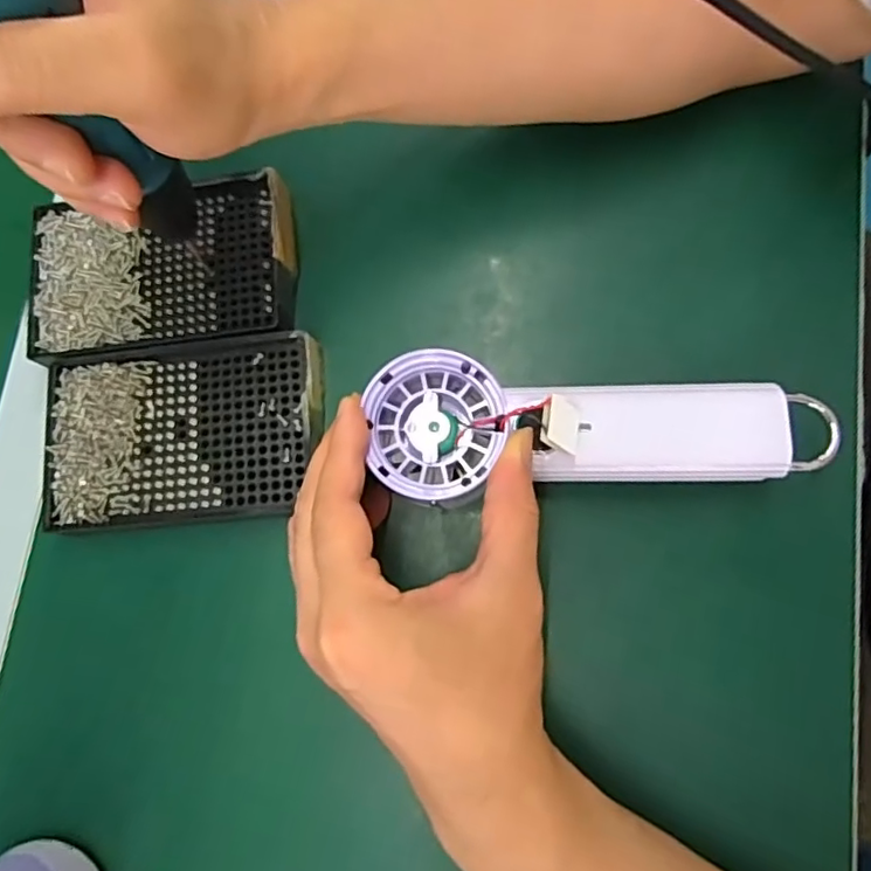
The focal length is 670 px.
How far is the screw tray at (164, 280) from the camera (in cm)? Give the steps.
Edge pixels: (30, 285), (297, 246)
True size ≈ 14.1 cm
Size in pixels = √((297 − 30)² + (285 − 246)²) = 270 px
Depth = focal length × true size / size in pixels = 670 × 14.1 / 270 = 35.0 cm
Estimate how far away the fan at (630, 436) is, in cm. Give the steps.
Edge pixels: (368, 424), (838, 424)
True size ≈ 19.4 cm
Size in pixels = 838 − 368 = 470 px
Depth = focal length × true size / size in pixels = 670 × 19.4 / 470 = 27.7 cm
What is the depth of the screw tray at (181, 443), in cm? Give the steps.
Edge pixels: (45, 443), (322, 419)
True size ≈ 13.7 cm
Size in pixels = √((322 − 45)² + (443 − 419)²) = 278 px
Depth = focal length × true size / size in pixels = 670 × 13.7 / 278 = 33.0 cm
